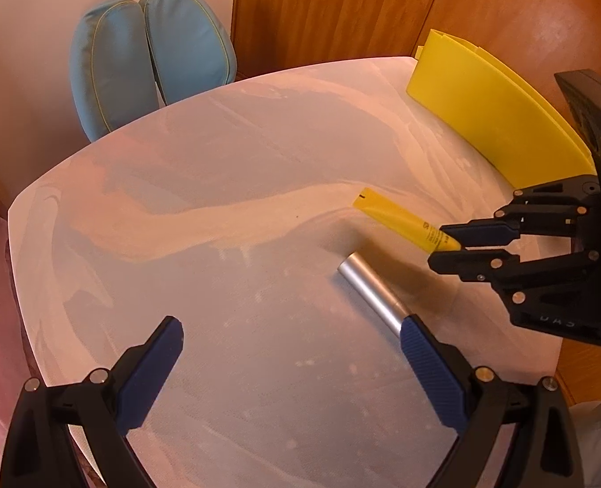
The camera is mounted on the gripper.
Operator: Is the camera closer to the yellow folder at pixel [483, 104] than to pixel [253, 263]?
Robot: no
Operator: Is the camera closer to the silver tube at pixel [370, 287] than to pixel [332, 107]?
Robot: yes
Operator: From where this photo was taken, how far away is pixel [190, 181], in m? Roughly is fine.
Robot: 0.19 metres
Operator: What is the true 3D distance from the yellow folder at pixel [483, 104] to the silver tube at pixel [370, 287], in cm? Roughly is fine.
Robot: 31 centimetres
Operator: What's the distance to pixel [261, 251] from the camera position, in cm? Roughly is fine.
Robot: 18 centimetres
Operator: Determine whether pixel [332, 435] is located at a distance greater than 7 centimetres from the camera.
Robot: yes
